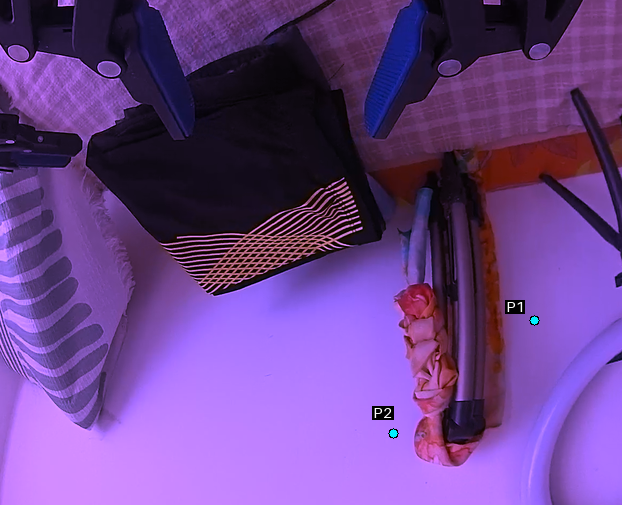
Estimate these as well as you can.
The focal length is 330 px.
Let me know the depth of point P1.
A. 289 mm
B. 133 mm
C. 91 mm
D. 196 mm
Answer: A
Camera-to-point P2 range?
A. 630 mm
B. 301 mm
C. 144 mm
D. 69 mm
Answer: B
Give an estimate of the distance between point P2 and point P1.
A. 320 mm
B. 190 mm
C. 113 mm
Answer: B
